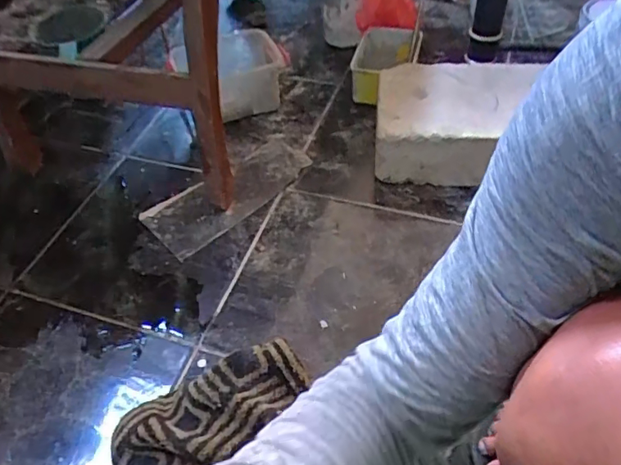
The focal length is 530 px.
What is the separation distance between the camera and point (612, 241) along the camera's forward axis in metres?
0.241

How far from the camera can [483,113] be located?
0.765 metres

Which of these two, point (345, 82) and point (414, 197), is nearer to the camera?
point (414, 197)

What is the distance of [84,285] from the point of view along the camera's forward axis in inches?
29.26

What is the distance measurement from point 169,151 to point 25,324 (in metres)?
0.376

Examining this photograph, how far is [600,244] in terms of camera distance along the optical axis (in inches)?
9.59

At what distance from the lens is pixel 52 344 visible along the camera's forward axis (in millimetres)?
693

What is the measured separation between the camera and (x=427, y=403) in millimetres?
306

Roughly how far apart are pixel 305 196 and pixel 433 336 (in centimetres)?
54.0

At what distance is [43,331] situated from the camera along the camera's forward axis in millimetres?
708

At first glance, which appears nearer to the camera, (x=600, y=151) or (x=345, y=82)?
(x=600, y=151)

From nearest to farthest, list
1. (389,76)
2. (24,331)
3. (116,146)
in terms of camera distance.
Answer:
(24,331), (389,76), (116,146)

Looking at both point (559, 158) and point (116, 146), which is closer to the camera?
point (559, 158)

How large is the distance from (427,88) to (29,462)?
71.3 centimetres

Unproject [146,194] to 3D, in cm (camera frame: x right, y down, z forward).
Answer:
(-26.5, -6.1, 84.9)

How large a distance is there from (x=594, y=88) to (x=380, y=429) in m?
0.212

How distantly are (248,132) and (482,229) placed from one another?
27.25 inches

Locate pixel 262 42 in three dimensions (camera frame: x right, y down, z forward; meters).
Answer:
(-0.091, -0.362, 1.001)

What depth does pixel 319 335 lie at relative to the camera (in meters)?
0.663

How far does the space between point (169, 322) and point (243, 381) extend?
192 mm

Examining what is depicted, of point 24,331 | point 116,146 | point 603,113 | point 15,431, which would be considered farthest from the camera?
point 116,146

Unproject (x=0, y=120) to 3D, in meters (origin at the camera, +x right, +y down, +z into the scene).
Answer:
(-0.551, -0.199, 0.936)

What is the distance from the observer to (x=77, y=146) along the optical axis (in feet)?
3.219
